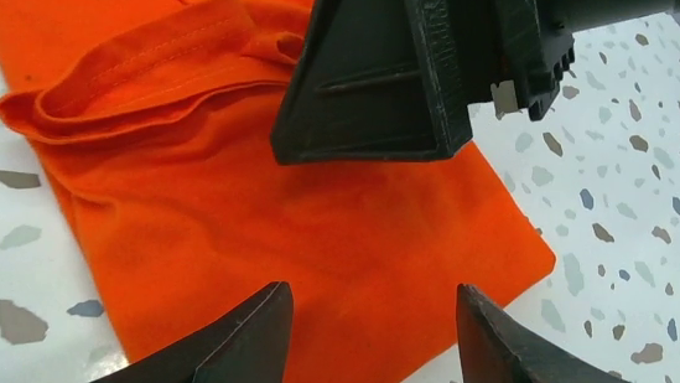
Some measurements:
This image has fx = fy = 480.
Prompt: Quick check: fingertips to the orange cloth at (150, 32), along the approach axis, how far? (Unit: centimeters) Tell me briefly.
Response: Close to 11.5 centimetres.

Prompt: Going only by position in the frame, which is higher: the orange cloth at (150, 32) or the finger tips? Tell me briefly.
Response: The orange cloth at (150, 32) is higher in the frame.

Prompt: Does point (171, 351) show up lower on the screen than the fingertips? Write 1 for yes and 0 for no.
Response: 1.

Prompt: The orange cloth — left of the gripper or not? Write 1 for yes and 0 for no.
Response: 1

